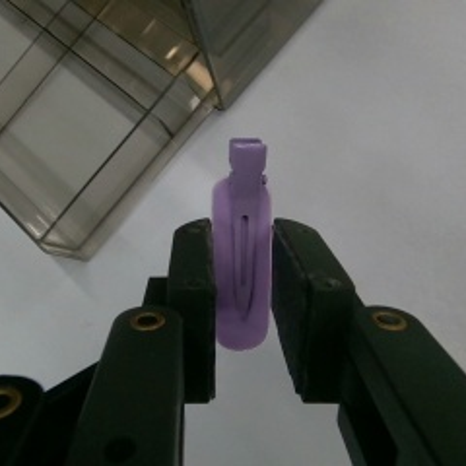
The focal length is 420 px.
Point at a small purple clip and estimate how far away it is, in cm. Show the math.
Pixel: (241, 216)
Endpoints: (241, 138), (241, 348)
Apparent span = 348 - 138 = 210 px
True span: about 4.6 cm
Depth = focal length * true span / apparent span = 420 * 4.6 / 210 = 9.2 cm
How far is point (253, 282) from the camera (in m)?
0.093
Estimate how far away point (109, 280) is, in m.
0.176
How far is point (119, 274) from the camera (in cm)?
17.6
